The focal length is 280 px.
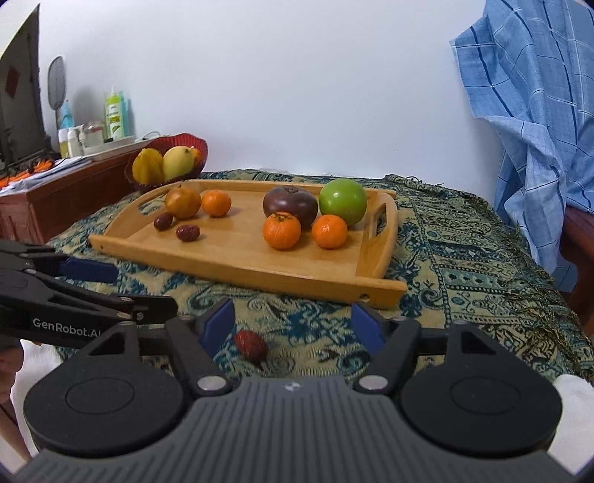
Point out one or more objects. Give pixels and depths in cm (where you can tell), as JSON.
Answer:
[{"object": "brownish round fruit", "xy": [183, 201], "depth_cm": 35.6}, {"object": "wooden cabinet", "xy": [55, 193]}, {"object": "wooden tray", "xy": [319, 275], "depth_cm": 21.8}, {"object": "dark purple fruit", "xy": [289, 201], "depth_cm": 31.2}, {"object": "red bowl", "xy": [194, 141]}, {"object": "green apple", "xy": [342, 201], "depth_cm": 30.6}]

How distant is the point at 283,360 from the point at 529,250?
1.509 ft

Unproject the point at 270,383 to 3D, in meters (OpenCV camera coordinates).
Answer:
(-0.006, 0.034, 0.057)

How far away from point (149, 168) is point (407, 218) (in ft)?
1.698

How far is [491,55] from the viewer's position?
435mm

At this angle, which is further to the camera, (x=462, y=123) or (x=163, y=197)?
(x=462, y=123)

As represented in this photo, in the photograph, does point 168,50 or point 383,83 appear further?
point 168,50

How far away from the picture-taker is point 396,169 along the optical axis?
26.52 inches

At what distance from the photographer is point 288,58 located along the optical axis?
2.044ft

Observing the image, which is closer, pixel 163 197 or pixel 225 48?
pixel 163 197

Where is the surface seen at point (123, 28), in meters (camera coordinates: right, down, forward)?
(-0.649, -0.788, 0.669)

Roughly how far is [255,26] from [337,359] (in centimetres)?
79.8

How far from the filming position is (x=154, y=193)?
405 millimetres

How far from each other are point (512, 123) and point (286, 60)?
1.852ft

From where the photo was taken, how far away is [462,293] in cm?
22.6

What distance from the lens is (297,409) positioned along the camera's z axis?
4.8 cm

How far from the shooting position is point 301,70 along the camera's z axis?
2.068 feet

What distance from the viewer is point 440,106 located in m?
0.568
